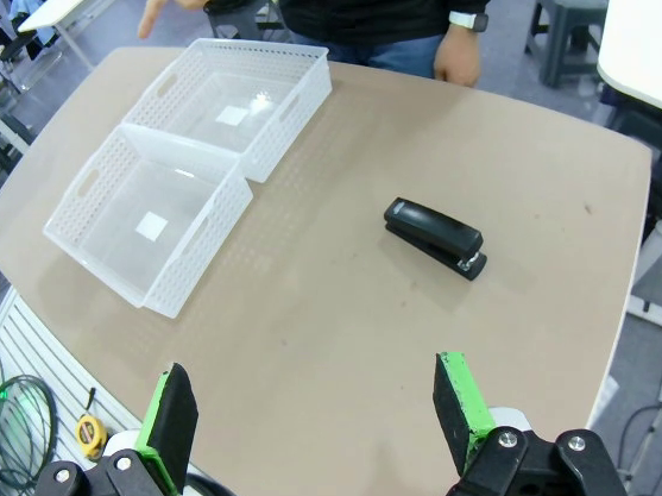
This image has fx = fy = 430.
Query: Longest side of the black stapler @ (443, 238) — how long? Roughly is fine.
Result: Around 12 cm.
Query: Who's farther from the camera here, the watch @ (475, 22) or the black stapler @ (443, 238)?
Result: The watch.
